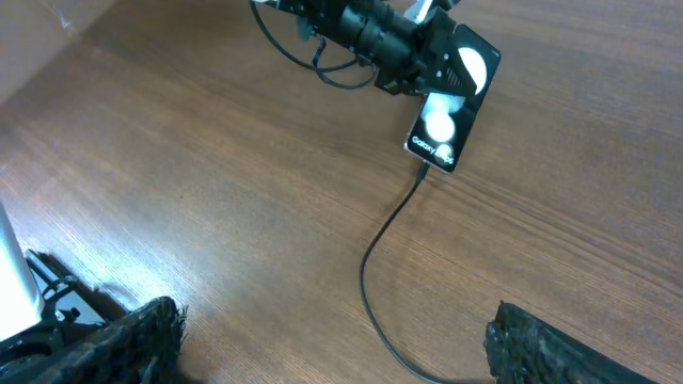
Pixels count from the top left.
> Which is further into the scene, pixel 306,64 or pixel 322,194?
Pixel 306,64 is further.
> Report the depth value at pixel 282,281. Use mm.
Looks like 394 millimeters.
> Find the distance between pixel 176,202 and pixel 628,187. Use mm.
Around 543 millimeters.
> Estimate the camera's range to pixel 628,187. Use mm.
371 millimeters or so.
